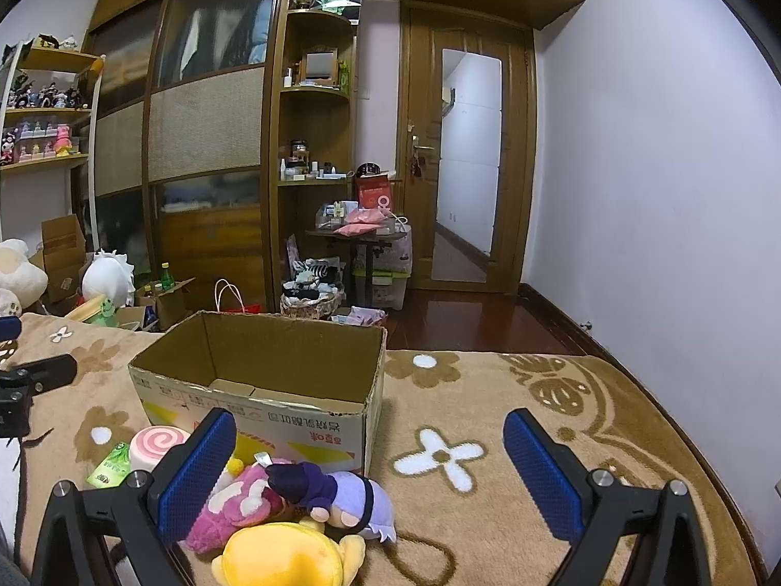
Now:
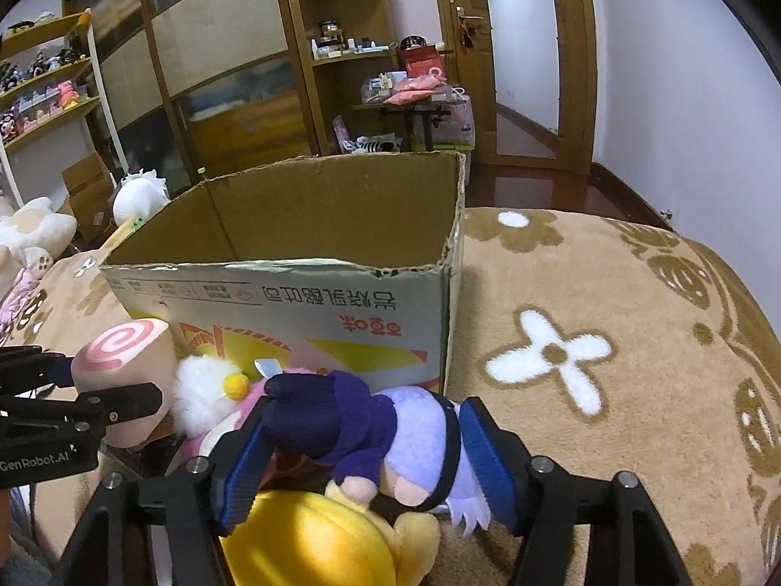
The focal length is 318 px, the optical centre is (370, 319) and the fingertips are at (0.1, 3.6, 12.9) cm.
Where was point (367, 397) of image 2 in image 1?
[321, 474]
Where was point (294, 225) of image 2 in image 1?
[265, 360]
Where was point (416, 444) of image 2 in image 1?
[350, 494]
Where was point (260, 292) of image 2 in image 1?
[266, 415]
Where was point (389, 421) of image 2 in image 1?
[333, 484]
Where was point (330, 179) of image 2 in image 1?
[296, 333]
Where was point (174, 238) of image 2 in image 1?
[178, 354]
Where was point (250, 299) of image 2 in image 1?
[257, 418]
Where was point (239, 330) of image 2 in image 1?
[243, 433]
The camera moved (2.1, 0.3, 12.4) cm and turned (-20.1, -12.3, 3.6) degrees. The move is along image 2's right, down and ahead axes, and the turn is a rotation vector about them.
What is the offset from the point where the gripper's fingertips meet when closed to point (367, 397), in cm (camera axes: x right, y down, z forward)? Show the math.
In image 1: (321, 474)
Lens distortion: too large to triangulate
Depth: about 11.6 cm
Right of the camera = (x - centre x) * depth / focal length = (367 - 370) * 11.6 / 318 = -0.1 cm
Down from the camera = (y - centre y) * depth / focal length = (397 - 319) * 11.6 / 318 = 2.8 cm
From the fingertips = (right, down, depth) - fingertips = (-0.1, 2.8, 11.6) - (0.1, 3.6, 12.9) = (-0.2, -0.8, -1.3) cm
Between the fingers? maybe
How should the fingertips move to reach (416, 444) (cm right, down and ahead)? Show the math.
In image 1: (350, 494)
Lens distortion: too large to triangulate
Depth: about 11.0 cm
Right of the camera: about 1.7 cm
Down from the camera: about 4.6 cm
From the fingertips = (right, down, depth) - fingertips = (1.7, 4.6, 11.0) - (0.1, 3.6, 12.9) = (1.6, 1.0, -1.9) cm
Between the fingers? yes
